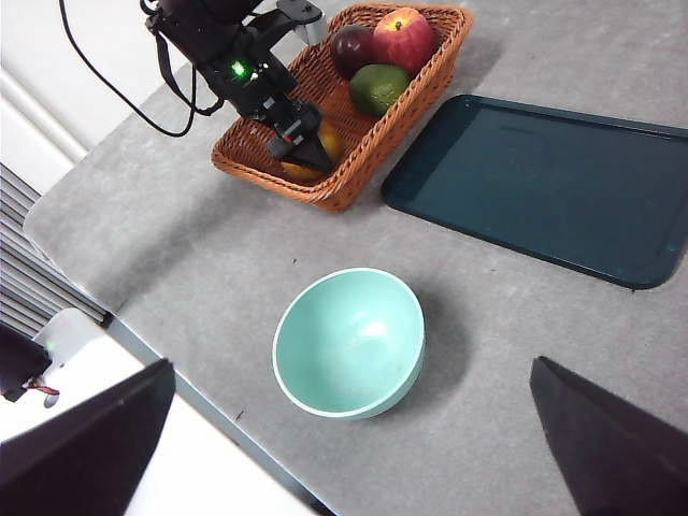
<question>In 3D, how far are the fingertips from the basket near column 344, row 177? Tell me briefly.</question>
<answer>roughly 34.6cm</answer>
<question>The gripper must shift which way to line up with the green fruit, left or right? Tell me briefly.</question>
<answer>Right.</answer>
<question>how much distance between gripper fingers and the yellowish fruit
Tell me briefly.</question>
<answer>Estimated at 41.6cm.</answer>
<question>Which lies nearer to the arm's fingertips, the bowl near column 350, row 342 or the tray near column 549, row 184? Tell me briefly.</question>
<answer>The closer one is the bowl.</answer>
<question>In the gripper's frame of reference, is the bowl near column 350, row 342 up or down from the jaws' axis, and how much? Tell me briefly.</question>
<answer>It's 14.8cm down.</answer>
